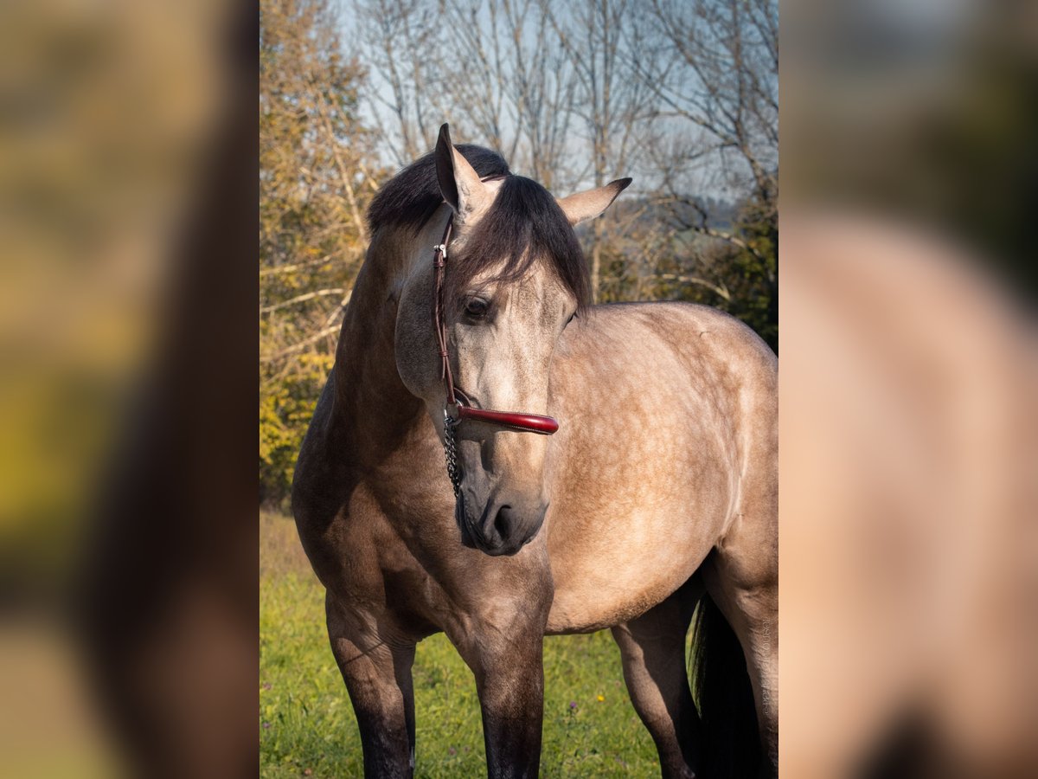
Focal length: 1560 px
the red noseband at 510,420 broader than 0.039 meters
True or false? false
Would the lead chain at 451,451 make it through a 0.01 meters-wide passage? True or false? false
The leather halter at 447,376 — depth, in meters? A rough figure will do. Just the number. 2.5
